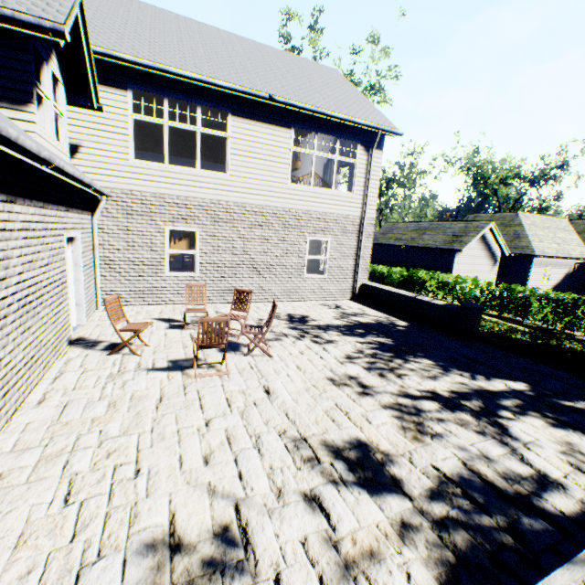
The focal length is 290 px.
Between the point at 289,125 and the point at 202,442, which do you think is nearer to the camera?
the point at 202,442

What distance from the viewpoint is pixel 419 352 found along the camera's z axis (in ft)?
23.2

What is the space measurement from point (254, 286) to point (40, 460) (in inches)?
318

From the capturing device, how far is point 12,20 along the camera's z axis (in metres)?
4.27

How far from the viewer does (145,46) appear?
8703 millimetres

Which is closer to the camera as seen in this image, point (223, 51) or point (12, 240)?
point (12, 240)

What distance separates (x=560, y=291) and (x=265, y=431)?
3667 cm

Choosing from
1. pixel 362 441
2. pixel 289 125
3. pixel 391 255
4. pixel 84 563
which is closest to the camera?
pixel 84 563

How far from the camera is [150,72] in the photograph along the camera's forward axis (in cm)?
823

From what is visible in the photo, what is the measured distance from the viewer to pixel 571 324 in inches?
540

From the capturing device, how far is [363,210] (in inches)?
474

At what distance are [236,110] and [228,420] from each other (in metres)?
9.37

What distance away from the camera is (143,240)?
9.08m

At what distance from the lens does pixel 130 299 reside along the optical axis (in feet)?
30.4

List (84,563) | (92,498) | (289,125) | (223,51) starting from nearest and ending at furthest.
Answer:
(84,563), (92,498), (289,125), (223,51)

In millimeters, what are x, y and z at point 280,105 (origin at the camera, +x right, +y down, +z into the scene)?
(-411, -6226, 9742)

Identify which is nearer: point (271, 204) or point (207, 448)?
point (207, 448)

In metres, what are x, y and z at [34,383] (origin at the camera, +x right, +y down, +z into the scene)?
(-3.89, 1.37, 4.41)

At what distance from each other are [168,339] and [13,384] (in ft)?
10.00

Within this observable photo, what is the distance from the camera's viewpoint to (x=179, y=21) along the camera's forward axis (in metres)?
11.8

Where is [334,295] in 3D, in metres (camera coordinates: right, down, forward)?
(1.75, 0.13, 12.31)

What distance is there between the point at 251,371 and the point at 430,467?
319 centimetres

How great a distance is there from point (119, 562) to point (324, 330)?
6480 millimetres
